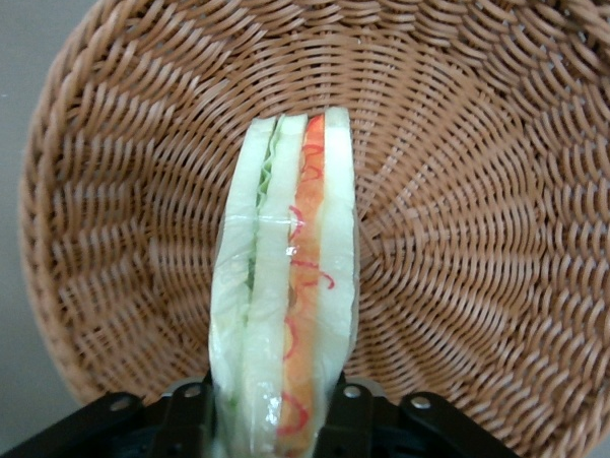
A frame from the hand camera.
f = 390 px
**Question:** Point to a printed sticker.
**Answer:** I don't see a printed sticker.

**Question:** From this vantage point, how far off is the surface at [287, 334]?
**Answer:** 5.0 inches

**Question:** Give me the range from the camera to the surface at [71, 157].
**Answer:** 7.0 inches

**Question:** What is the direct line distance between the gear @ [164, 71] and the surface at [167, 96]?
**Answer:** I can't see the gear here.

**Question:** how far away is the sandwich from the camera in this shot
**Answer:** 5.2 inches

